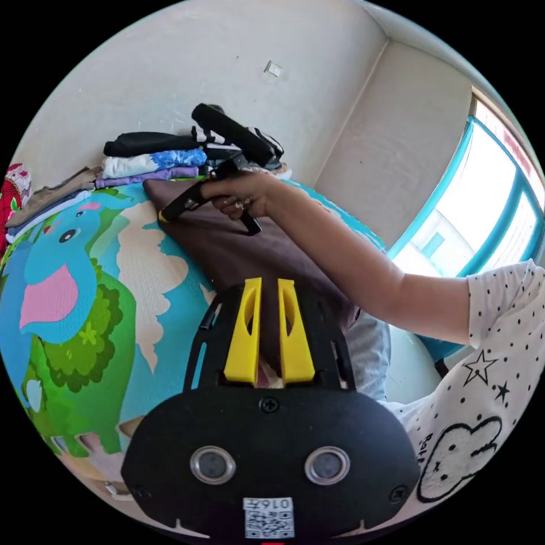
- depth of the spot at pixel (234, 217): 10in.
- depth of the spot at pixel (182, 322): 7in.
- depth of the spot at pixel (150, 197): 13in.
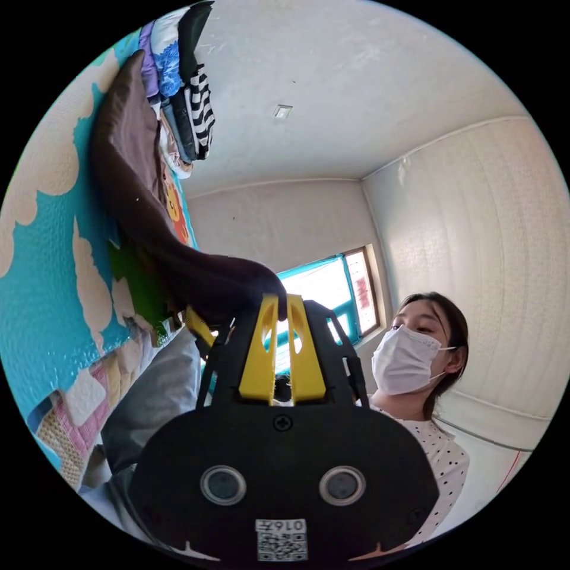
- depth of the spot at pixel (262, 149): 46in.
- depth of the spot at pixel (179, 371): 14in.
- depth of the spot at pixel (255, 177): 64in.
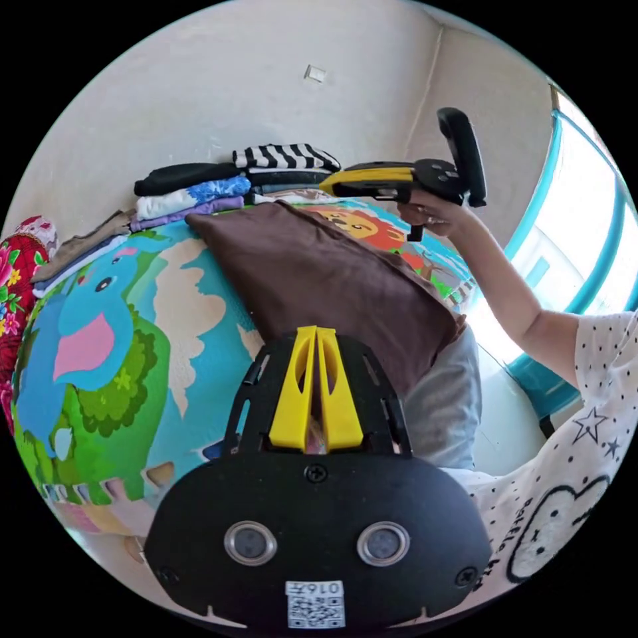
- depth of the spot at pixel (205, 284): 11in.
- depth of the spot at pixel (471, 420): 12in.
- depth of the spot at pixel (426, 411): 14in.
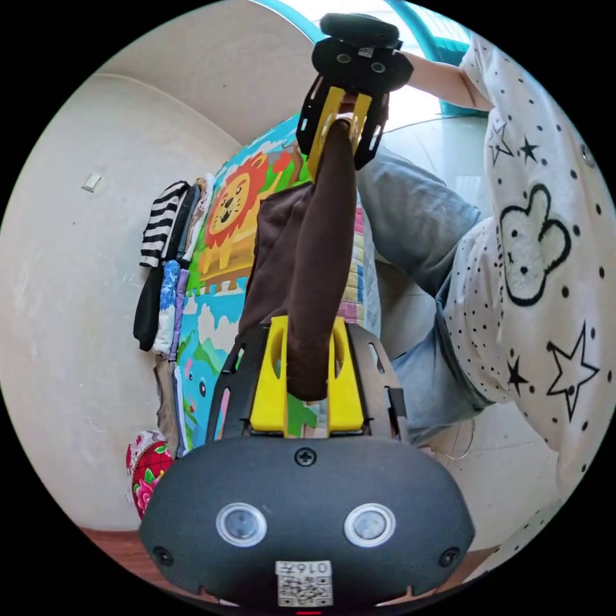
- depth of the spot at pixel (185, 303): 26in.
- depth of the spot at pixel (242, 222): 20in.
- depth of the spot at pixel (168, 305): 24in.
